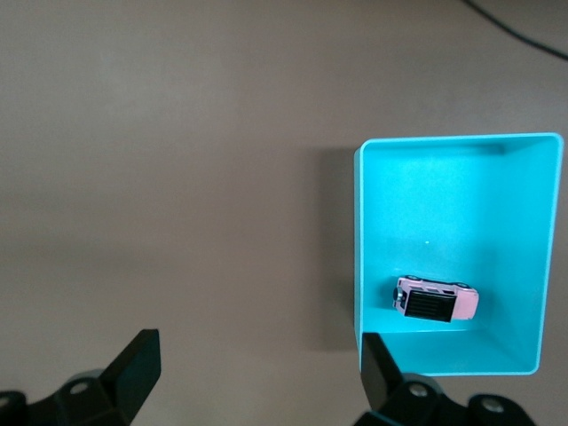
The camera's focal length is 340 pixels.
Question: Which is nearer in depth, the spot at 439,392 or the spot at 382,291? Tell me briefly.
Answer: The spot at 439,392, I think.

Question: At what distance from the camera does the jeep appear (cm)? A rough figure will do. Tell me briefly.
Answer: About 49 centimeters.

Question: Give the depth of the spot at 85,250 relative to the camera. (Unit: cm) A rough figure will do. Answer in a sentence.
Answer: The spot at 85,250 sits about 55 centimeters away.

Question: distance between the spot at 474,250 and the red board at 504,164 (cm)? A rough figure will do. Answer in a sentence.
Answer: I can't answer that: there isn't a red board in the photo.

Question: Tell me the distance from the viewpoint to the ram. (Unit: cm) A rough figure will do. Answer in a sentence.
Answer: I don't see the ram anywhere in the frame.

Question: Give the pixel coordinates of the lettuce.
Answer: The camera can't see the lettuce from here.

